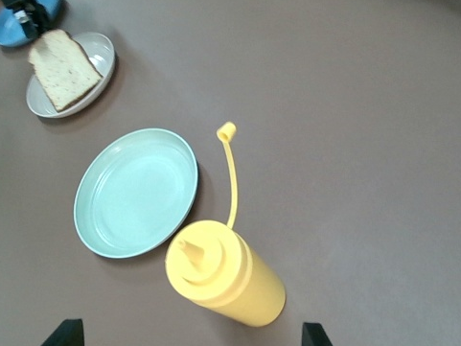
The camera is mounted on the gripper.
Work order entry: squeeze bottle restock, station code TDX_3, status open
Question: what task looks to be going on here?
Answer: Probably food prep with bread and a squeeze bottle

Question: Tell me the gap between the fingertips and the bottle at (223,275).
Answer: 10.0 centimetres

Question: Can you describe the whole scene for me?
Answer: A yellow squeeze bottle with its cap hanging off on a strap lies on a plain grey-brown surface next to an empty pale turquoise plate. Further up on the left, a slice of white bread sits on a small whitish plate, with part of a blue item and something black in the corner. Dark gripper tips show at the bottom edge.

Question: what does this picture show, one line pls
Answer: A wrist-camera view of a yellow squeeze bottle, an empty light turquoise plate and a slice of bread on a whitish plate, all on a grey-brown surface.

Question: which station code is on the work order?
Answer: The station code is TDX_3.

